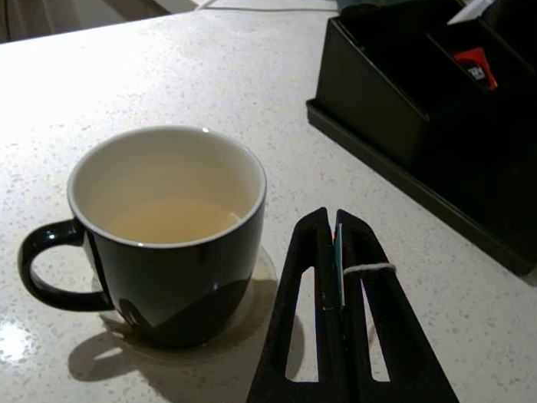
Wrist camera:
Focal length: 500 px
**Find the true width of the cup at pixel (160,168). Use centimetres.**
9.2

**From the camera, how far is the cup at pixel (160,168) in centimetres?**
26.8

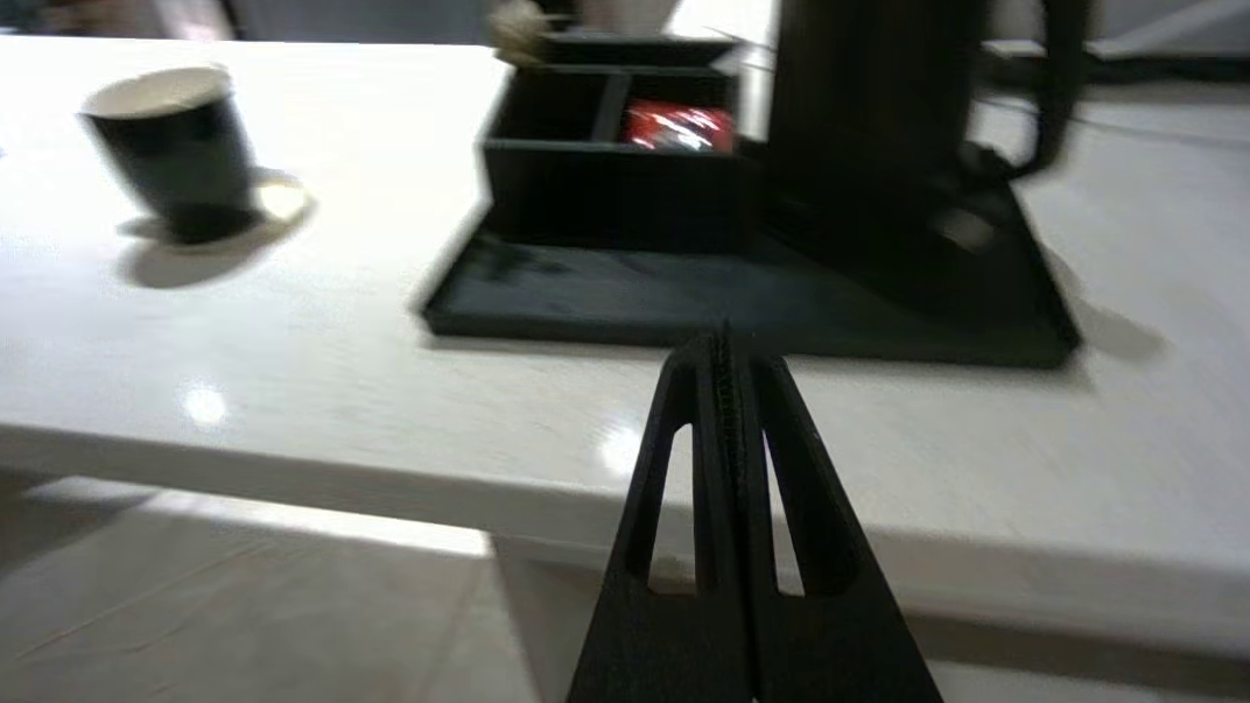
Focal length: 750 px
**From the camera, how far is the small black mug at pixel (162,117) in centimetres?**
44.4

